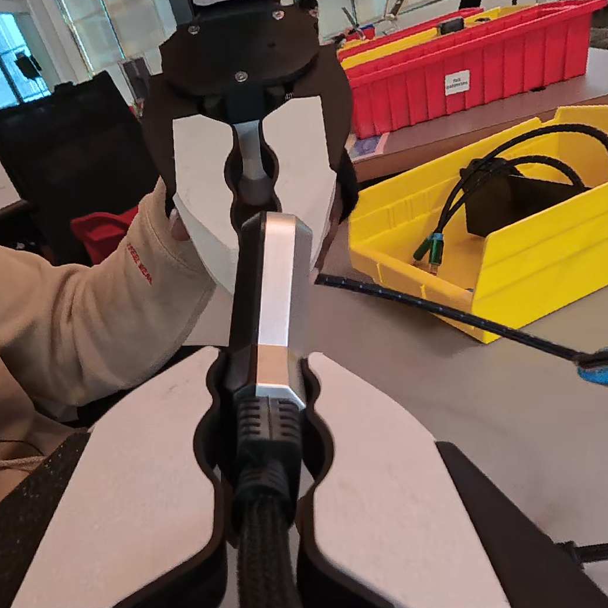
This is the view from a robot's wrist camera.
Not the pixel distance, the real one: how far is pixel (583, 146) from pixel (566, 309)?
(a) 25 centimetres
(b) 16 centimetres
(a)
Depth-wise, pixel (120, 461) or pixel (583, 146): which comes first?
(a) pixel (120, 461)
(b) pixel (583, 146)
(a)
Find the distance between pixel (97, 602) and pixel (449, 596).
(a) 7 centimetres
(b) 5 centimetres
(b)
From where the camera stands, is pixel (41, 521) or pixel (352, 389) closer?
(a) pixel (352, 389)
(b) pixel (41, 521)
(b)
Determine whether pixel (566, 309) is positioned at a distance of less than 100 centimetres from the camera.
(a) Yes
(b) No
(a)
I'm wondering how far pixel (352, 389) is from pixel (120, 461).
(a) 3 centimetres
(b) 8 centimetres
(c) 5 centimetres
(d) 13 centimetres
(c)
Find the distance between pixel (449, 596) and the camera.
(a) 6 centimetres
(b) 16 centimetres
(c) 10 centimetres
(a)
